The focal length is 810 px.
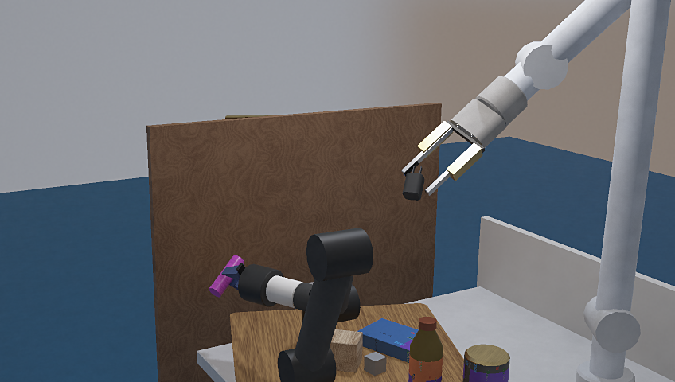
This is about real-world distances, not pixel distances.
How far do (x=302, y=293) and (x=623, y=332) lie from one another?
55.1 cm

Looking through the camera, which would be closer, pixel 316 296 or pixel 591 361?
pixel 316 296

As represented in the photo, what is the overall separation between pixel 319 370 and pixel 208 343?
0.66 metres

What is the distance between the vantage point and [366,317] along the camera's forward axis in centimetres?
174.3

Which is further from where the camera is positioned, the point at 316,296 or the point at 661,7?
the point at 661,7

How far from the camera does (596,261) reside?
1.61 m

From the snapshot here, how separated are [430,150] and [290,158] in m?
0.51

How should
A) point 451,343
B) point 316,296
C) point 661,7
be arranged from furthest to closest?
point 451,343 → point 661,7 → point 316,296

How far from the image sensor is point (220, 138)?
1724 millimetres

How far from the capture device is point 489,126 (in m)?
1.36

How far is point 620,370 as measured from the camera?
4.643 ft

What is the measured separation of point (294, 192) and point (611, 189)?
0.74 m

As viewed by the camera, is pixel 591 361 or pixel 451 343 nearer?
pixel 591 361

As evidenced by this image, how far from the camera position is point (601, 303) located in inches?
54.96

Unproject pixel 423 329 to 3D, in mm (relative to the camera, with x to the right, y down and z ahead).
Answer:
(143, 229, 1341)

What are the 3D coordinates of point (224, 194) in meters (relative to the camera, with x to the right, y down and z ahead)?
(-0.245, 0.008, 1.757)

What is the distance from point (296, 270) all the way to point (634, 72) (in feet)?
2.99

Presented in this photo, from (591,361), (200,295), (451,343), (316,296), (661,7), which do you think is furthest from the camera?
(200,295)

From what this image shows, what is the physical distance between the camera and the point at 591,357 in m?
1.43

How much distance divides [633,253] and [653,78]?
0.959 ft

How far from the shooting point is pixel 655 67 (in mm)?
1279

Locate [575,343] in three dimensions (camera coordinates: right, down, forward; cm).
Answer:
(47.8, 30.7, 163.4)

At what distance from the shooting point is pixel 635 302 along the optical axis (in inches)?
60.54
